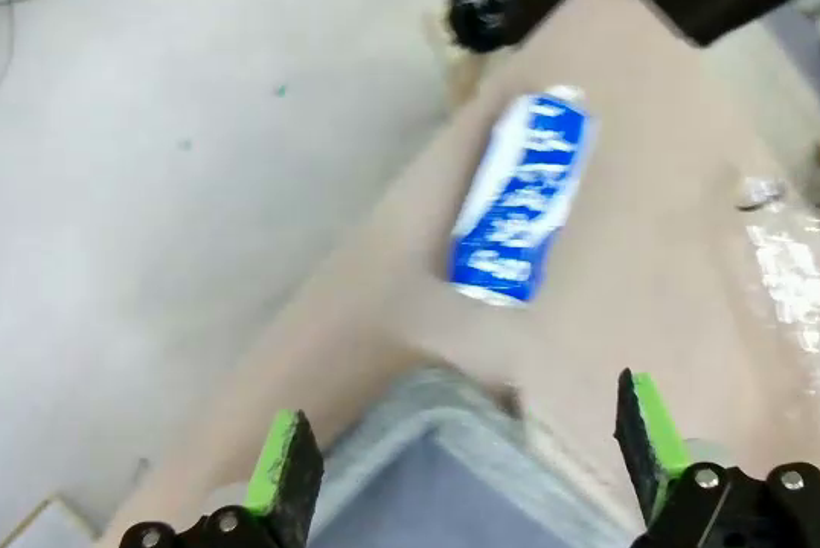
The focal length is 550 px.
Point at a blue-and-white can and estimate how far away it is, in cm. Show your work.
Pixel: (522, 197)
Opposite edges: (479, 299), (565, 87)
Span in the image = sqrt((565 - 479)^2 + (299 - 87)^2) = 229 px
Real span ≈ 14.1 cm
Depth = focal length * real span / span in the image = 550 * 14.1 / 229 = 33.9 cm
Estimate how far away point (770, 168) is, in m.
0.411
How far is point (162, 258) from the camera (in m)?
1.127
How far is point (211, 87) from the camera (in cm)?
114.0
